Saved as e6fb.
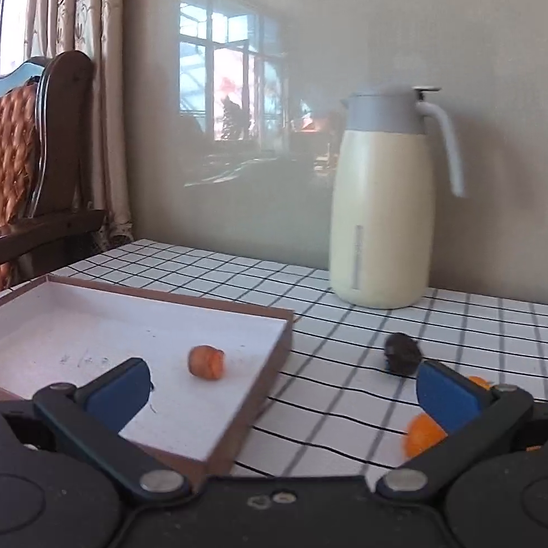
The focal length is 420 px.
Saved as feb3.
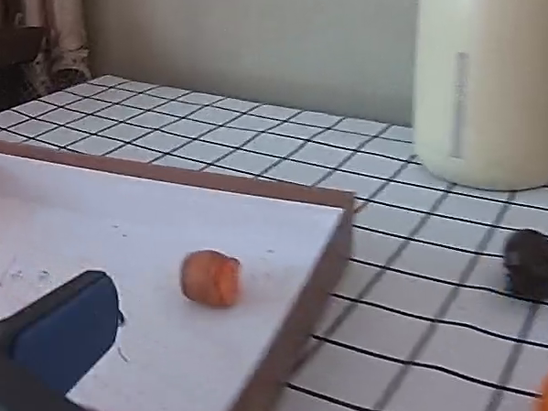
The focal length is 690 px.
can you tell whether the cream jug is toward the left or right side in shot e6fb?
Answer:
Right
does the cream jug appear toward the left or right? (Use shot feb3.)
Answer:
Right
